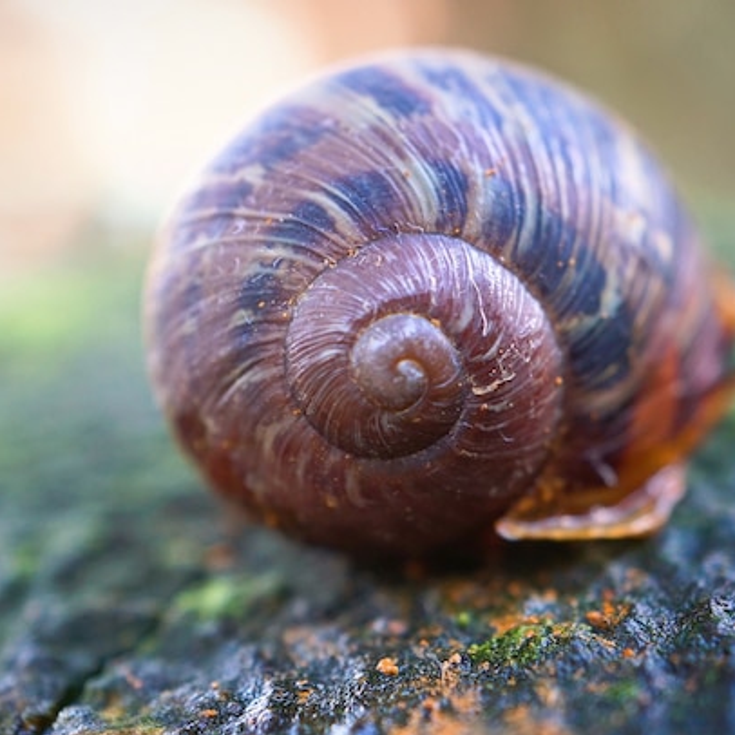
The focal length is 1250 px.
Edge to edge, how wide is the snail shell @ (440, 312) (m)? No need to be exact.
0.03 m.
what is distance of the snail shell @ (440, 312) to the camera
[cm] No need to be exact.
6 cm.
